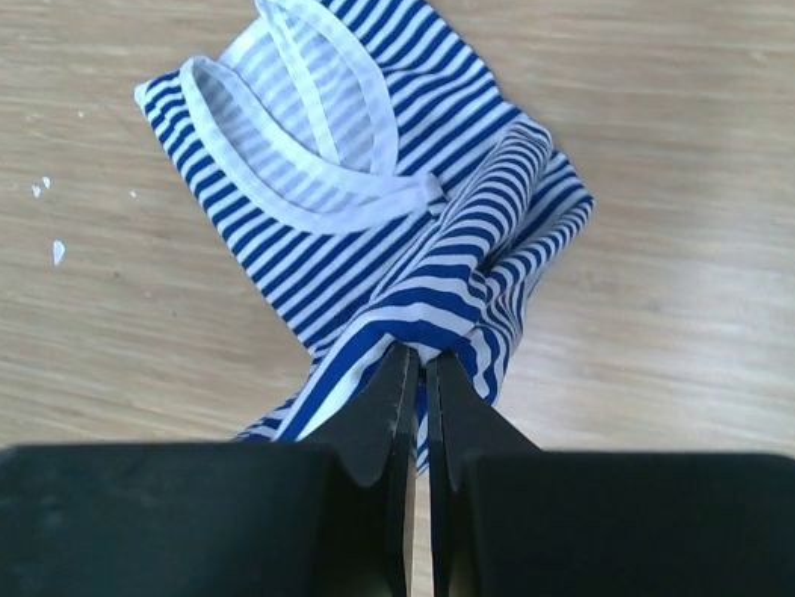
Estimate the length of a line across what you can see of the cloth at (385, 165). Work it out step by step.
Physical size ≈ 18.6 cm
Edge pixels: (210, 220), (530, 120)
Size in the image = √((530 − 210)² + (220 − 120)²) = 335 px
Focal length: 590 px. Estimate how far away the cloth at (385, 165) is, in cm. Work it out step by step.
Distance = focal length × physical size / size in the image = 590 × 18.6 / 335 = 32.8 cm
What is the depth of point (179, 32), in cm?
33.9
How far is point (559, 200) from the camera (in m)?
0.290
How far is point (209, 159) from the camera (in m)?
0.332
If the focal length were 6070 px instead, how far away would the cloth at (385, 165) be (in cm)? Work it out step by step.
Distance = focal length × physical size / size in the image = 6070 × 18.6 / 335 = 337.0 cm
